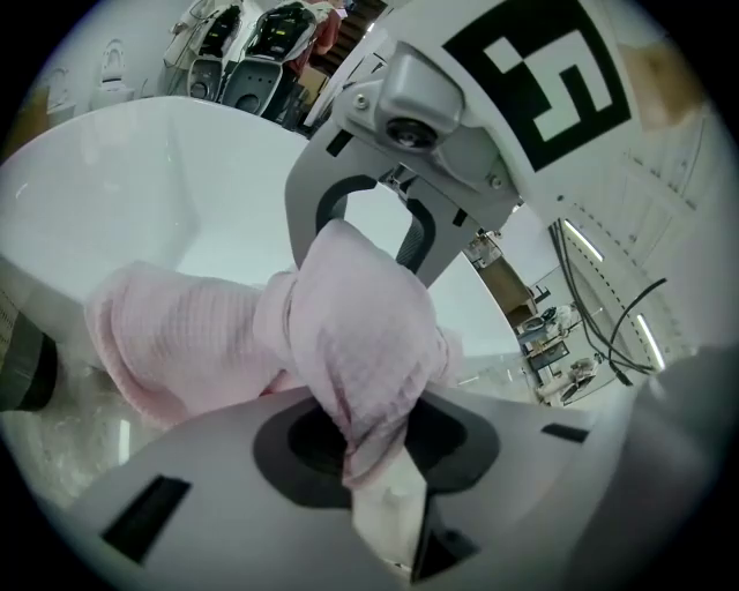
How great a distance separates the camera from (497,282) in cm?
127.5

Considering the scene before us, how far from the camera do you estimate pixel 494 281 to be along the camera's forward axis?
129.3 cm
